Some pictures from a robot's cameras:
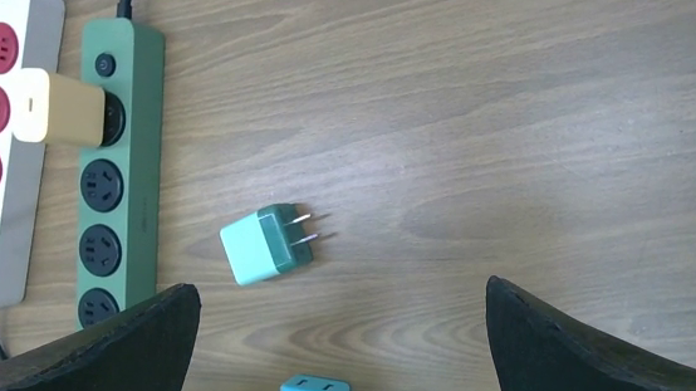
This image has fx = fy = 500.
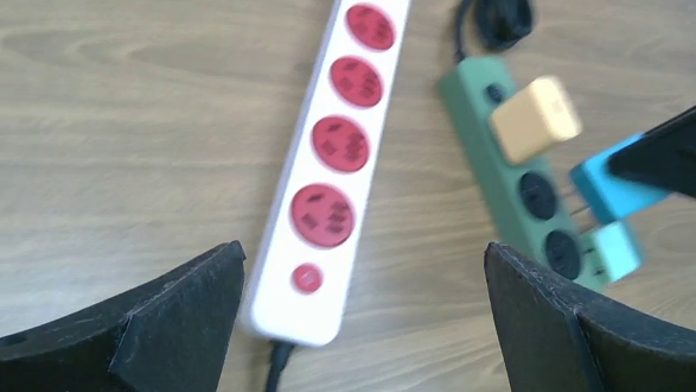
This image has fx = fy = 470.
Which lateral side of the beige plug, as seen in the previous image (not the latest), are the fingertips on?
right
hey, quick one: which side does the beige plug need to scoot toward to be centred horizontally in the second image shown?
left
